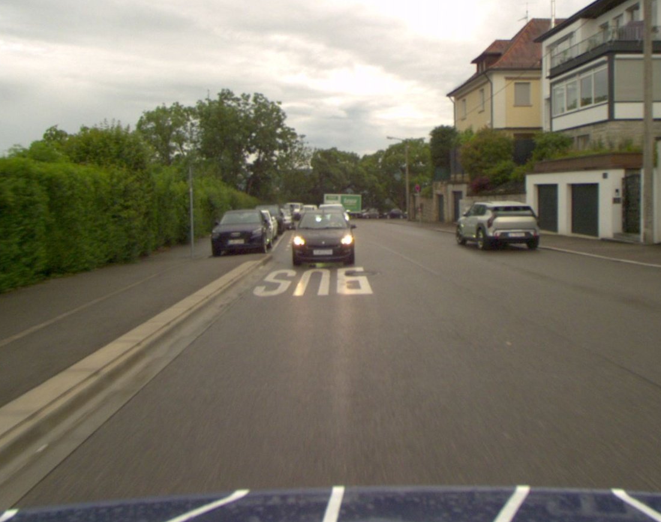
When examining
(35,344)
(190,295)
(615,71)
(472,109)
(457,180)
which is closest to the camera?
(35,344)

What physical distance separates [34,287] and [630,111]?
2375 cm

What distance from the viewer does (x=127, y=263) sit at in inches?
625

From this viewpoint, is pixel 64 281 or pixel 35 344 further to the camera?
pixel 64 281

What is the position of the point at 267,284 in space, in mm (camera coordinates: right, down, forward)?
(-1346, 481, 12016)

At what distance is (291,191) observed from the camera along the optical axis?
71889 mm

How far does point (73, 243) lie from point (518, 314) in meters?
9.41

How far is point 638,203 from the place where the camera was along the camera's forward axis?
1822 cm

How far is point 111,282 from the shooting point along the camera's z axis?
11.9 metres

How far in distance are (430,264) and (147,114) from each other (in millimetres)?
56311

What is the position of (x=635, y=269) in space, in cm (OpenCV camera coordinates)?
(713, 16, 1267)

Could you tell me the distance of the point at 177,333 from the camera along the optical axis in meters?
7.08

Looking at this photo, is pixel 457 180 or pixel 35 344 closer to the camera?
pixel 35 344

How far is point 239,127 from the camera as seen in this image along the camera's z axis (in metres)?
53.8

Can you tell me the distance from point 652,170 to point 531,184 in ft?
30.7

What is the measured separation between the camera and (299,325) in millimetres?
7997

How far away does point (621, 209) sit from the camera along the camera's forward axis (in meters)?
18.0

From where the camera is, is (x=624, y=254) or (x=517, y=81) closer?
(x=624, y=254)

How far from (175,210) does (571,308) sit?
1673 centimetres

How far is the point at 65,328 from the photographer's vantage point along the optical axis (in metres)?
7.35

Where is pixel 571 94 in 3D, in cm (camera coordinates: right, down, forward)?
(1314, -910, 2881)

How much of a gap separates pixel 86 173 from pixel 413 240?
46.2ft

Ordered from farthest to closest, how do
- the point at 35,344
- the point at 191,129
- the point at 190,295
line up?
the point at 191,129
the point at 190,295
the point at 35,344
